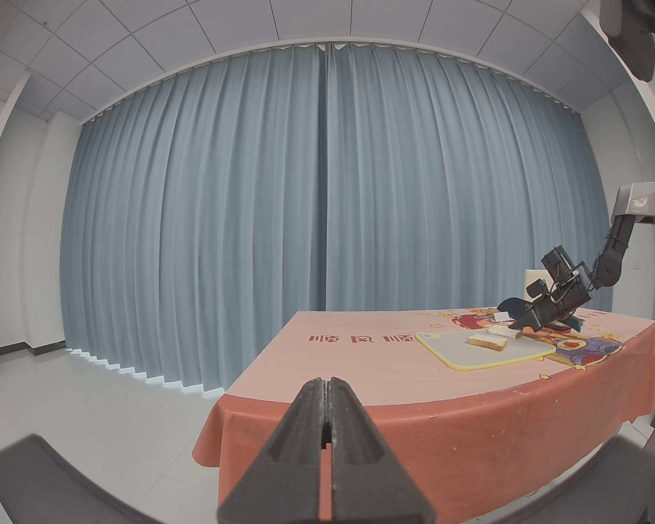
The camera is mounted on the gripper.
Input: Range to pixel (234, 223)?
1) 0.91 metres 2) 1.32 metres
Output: 2) 1.32 metres
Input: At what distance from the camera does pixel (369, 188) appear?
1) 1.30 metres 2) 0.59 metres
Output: 1) 1.30 metres
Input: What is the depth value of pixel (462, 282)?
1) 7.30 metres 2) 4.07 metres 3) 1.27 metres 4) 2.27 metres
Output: 3) 1.27 metres
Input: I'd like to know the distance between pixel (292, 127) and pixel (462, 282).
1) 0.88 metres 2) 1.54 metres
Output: 2) 1.54 metres
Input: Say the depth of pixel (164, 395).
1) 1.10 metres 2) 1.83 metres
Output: 1) 1.10 metres
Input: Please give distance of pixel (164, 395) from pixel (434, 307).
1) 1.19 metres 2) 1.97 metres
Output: 2) 1.97 metres
